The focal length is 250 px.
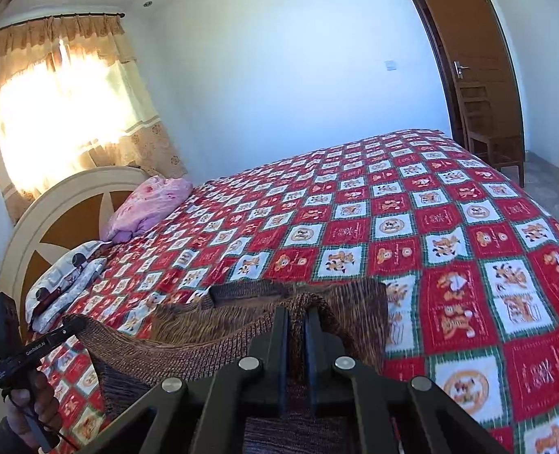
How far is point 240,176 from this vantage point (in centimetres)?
148.6

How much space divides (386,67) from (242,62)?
129.6 cm

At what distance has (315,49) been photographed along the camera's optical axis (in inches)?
70.23

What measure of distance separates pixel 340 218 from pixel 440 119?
6.525ft

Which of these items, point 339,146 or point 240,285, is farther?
point 339,146

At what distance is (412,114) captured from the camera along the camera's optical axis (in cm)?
181.1

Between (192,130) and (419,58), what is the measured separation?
7.654 ft

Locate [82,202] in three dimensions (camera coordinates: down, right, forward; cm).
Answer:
(-18.2, -123.6, 121.1)

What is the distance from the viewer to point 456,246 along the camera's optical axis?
12.83 inches

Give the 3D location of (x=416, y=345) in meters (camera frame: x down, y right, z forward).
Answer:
(0.133, 0.156, 0.231)

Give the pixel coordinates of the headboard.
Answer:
(66, 220)

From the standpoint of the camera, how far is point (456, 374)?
0.572 ft

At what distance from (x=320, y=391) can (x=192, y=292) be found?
516 millimetres

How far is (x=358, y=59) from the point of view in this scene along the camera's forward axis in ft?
5.66

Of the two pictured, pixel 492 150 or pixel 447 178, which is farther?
pixel 492 150

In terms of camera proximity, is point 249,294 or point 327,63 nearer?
point 249,294

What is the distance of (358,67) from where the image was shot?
176.6cm

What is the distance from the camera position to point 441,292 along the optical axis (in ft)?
0.90
